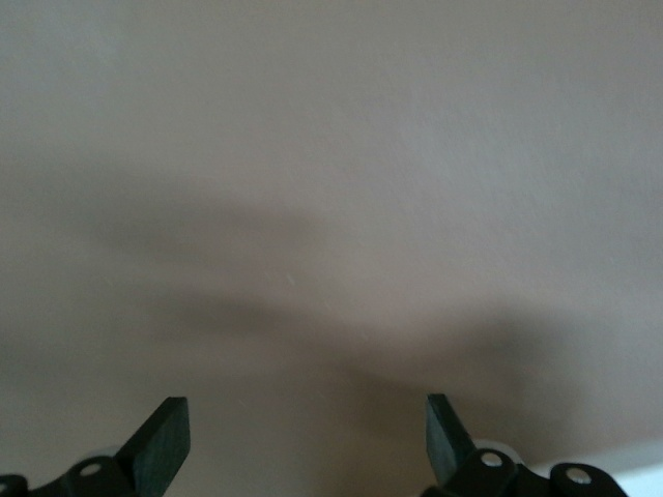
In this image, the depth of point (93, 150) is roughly 25 cm.
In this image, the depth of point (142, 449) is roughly 11 cm.
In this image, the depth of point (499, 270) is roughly 27 cm.
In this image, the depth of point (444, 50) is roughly 24 cm.
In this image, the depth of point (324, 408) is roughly 28 cm.
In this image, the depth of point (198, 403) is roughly 28 cm.
